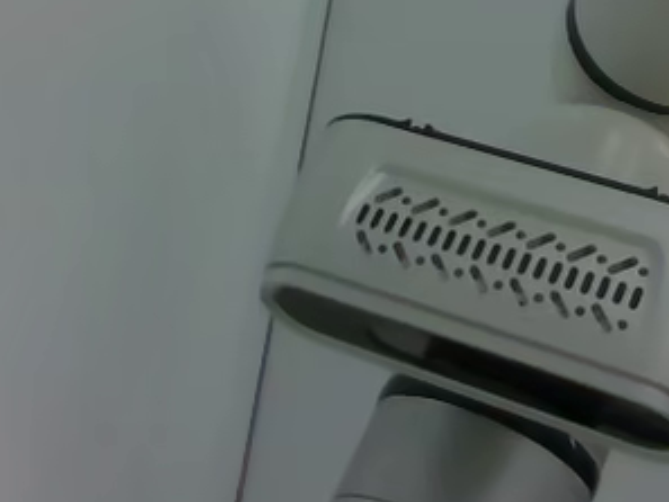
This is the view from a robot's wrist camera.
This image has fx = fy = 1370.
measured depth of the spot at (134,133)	0.75m.
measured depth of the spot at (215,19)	0.81m.
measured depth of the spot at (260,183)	0.88m.
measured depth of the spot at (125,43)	0.73m.
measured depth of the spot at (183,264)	0.81m.
